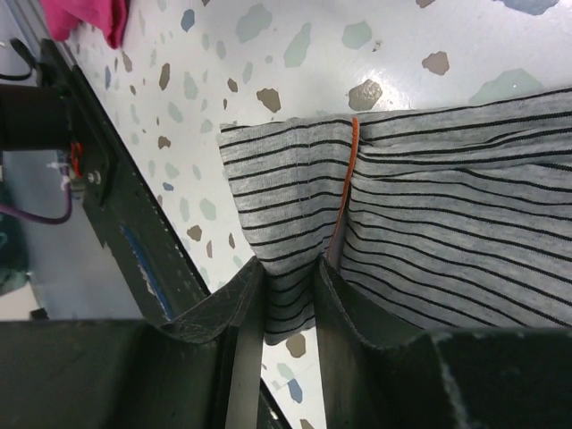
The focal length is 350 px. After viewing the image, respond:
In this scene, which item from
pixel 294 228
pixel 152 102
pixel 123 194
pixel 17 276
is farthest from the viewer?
pixel 17 276

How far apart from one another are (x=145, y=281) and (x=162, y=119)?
5.92 inches

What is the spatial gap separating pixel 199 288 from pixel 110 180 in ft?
0.501

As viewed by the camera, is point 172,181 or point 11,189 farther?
point 11,189

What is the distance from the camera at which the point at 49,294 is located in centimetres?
60.9

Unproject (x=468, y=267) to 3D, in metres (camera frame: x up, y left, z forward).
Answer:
(-0.017, -0.062, 0.123)

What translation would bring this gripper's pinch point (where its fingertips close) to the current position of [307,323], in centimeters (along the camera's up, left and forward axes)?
(-2.6, -0.7, 0.2)

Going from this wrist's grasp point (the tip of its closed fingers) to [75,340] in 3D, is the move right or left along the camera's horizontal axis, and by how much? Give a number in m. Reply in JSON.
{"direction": "left", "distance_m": 0.019}

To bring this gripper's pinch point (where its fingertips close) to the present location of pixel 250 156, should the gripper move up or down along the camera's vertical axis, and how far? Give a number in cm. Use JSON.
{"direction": "up", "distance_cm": 3.9}

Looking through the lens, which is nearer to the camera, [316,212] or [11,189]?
[316,212]

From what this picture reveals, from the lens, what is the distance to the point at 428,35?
126mm

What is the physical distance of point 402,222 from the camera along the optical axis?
0.136m

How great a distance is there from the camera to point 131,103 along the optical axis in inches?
11.45

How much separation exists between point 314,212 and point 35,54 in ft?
1.675

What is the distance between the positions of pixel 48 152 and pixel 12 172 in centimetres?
26.2

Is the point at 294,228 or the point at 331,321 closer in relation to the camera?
the point at 331,321

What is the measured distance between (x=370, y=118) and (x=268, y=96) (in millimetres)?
67

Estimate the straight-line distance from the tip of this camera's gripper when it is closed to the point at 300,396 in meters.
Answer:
0.108

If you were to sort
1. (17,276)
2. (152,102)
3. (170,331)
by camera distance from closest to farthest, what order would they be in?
1. (170,331)
2. (152,102)
3. (17,276)

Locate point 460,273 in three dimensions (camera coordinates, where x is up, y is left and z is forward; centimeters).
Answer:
(-1.9, -6.0, 12.5)

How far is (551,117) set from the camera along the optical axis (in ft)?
0.337

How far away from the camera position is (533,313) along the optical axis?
0.370ft

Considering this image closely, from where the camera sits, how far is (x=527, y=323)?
11.5 centimetres

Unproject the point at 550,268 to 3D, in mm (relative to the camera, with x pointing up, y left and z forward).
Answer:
(-15, -80, 108)

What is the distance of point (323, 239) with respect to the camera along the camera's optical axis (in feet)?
0.459

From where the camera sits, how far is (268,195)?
0.123m

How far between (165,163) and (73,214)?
0.250m
